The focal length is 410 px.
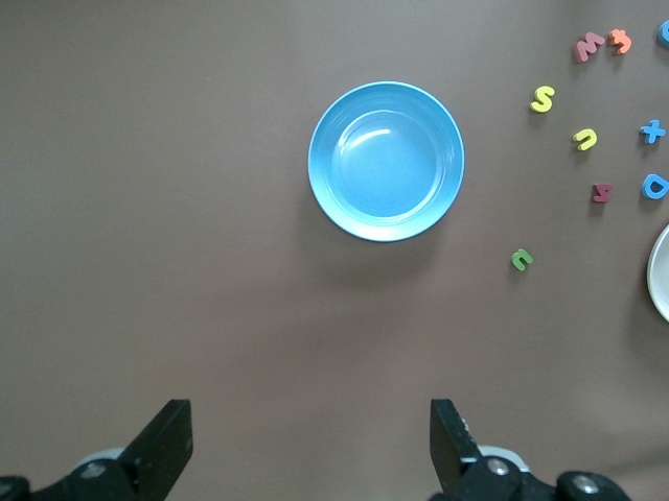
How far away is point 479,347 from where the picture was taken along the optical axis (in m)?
0.58

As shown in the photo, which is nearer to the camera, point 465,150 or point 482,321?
point 465,150

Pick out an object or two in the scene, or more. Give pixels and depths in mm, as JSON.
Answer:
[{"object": "blue plate", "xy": [385, 161], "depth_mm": 525}]

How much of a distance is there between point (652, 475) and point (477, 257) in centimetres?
45.5

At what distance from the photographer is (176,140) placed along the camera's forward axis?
1.712 ft

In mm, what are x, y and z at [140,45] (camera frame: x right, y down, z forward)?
(-246, -262, 500)

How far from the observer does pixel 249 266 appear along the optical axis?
1.818ft

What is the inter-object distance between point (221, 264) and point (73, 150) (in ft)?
0.78

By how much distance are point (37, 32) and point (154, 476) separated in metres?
0.60

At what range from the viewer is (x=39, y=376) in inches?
22.73

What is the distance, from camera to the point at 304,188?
536 mm

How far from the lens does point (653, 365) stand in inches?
23.36

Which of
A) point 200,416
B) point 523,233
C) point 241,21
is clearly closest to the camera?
point 241,21

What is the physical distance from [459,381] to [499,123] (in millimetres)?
364

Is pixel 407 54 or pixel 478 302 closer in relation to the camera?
pixel 407 54

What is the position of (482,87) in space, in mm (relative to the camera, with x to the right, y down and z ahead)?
(186, -216, 517)

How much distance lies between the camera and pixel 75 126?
0.52 metres

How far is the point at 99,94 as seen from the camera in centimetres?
51.0
